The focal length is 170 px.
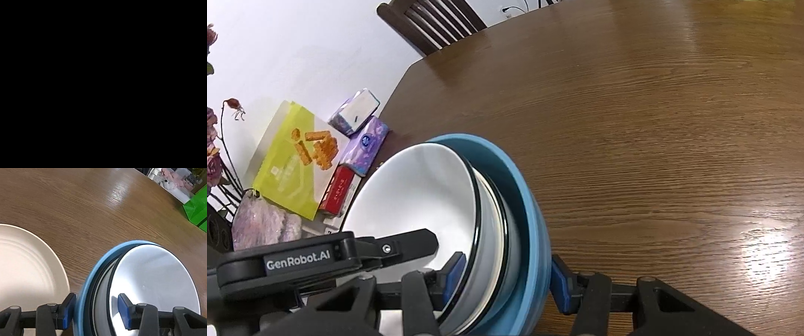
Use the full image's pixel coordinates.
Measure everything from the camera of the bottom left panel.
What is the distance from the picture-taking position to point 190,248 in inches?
22.76

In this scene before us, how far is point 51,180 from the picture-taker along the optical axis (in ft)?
1.261

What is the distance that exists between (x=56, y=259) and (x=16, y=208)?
0.148m

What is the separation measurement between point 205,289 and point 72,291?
0.472m

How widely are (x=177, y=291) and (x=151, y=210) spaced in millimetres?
426

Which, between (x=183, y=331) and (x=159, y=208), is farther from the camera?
(x=159, y=208)

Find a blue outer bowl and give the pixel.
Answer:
(90, 276)

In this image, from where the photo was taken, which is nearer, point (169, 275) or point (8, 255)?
point (169, 275)

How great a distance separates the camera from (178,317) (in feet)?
0.275

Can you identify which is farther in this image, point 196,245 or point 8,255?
point 196,245

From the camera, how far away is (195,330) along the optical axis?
6.5 centimetres

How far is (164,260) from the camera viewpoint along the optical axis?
0.176 metres

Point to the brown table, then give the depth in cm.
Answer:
(76, 194), 40.3 cm

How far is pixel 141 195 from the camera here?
569 mm

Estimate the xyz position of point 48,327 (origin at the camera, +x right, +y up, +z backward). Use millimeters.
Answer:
(-26, -36, -73)

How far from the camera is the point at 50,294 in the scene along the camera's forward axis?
24.7 cm

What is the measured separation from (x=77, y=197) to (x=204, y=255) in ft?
1.817

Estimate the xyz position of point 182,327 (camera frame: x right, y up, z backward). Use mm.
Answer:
(39, -37, -72)

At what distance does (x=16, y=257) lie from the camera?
24.5 centimetres
